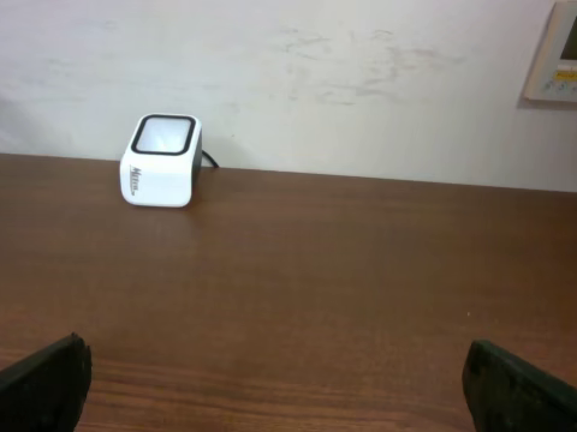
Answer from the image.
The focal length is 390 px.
What distance is point (396, 67) from the camera at? [mm]
Answer: Maybe 555 millimetres.
I need to know: is point (382, 151) over 1000 millimetres from the camera? Reply YES or NO.
Answer: NO
Please tell me the depth of point (507, 327) as seen from the camera. [mm]
Answer: 353 millimetres, roughly.
